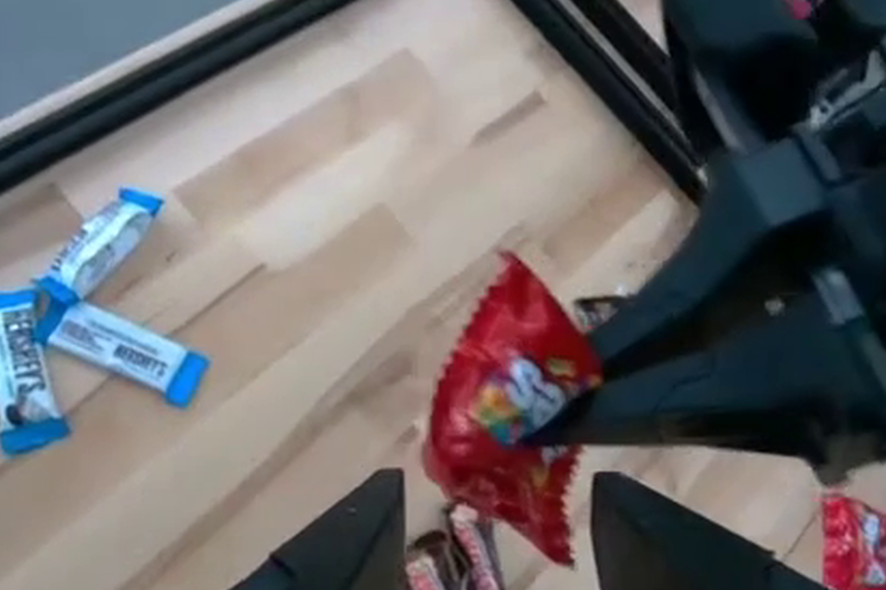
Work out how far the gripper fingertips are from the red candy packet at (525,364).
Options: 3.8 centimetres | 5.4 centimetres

5.4 centimetres

